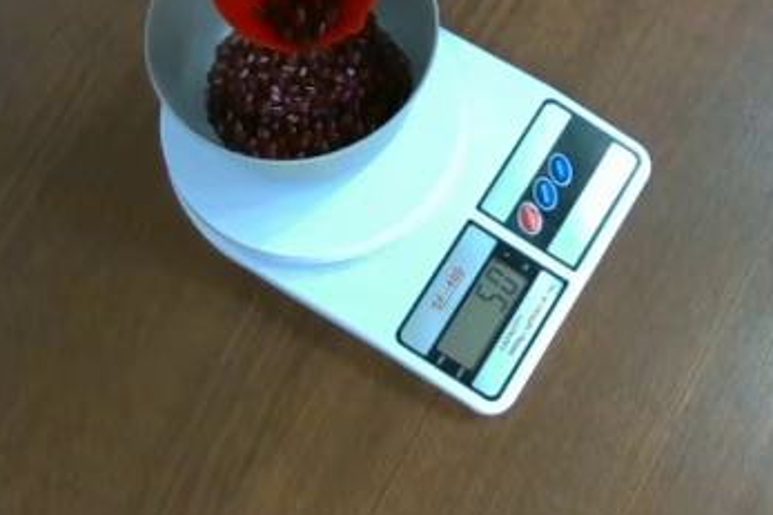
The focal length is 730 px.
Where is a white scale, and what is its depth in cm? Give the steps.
Location: (439, 246)
Endpoints: (307, 307), (468, 45)
Apparent size = sqrt((468 - 307)^2 + (307 - 45)^2) = 308 px
Physical size ≈ 15.2 cm
Depth = focal length * physical size / apparent size = 730 * 15.2 / 308 = 36.0 cm
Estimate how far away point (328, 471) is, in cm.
34.3
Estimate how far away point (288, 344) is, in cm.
35.5
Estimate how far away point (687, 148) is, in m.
0.368
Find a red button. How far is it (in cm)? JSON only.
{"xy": [529, 215], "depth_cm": 34.3}
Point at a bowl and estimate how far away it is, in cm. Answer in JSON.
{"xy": [188, 25], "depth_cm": 31.6}
